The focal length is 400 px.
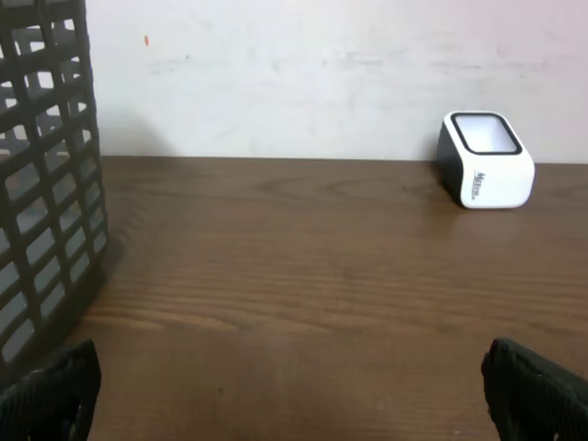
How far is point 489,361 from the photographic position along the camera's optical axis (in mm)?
95

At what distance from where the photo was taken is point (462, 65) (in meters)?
0.55

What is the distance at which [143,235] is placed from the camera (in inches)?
16.82

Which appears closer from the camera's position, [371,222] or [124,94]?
[371,222]

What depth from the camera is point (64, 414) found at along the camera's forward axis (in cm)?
8.2

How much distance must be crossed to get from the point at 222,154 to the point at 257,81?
0.12 m

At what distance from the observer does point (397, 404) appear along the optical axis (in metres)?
0.26

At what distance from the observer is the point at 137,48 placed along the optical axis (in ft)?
1.76

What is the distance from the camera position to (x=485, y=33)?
0.53 metres

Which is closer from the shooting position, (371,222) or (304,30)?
(371,222)

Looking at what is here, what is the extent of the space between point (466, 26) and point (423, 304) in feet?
1.28

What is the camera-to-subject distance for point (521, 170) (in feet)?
1.53

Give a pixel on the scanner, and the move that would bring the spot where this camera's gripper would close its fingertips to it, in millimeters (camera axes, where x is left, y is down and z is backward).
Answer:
(485, 159), offset (-227, -105, -373)

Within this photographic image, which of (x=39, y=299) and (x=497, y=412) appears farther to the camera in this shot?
(x=39, y=299)

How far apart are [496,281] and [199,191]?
35.6 centimetres

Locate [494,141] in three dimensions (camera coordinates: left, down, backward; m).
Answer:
(-0.250, -0.098, -0.497)

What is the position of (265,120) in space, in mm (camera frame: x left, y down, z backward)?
(43, -147, -588)

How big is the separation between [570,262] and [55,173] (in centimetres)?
46.2
